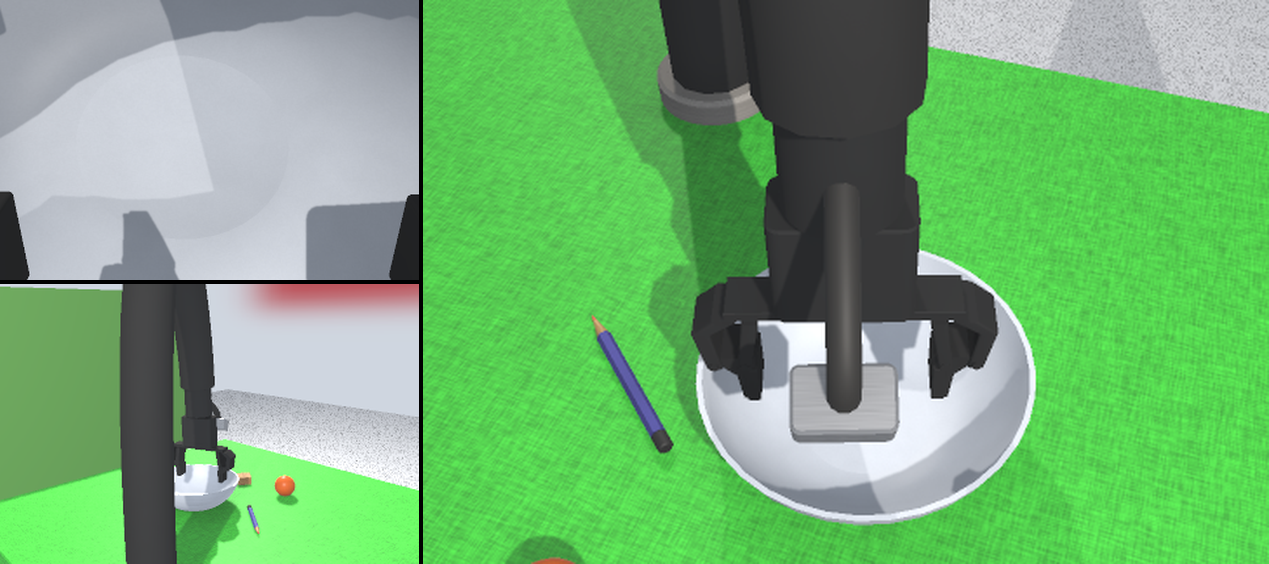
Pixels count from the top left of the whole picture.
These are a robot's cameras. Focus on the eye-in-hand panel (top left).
### From where this photo was taken, how far away is the bowl seen at (176, 111)?
A) 0.311 m
B) 0.144 m
B) 0.144 m

### Lateral shift needed to align the end effector with the bowl seen at (176, 111)?
Left: 0.012 m.

